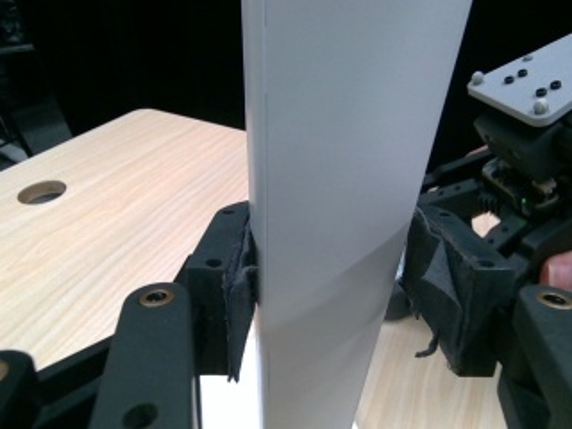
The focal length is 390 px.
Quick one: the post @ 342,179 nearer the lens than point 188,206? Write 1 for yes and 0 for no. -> 1
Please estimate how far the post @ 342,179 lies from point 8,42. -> 218.6 centimeters
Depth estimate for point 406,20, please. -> 6.6 centimeters
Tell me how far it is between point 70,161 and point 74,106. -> 102.3 centimeters
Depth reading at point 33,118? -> 209.4 centimeters
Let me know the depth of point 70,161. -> 50.4 centimeters
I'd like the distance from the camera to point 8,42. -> 173.1 centimeters
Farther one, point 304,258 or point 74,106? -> Point 74,106
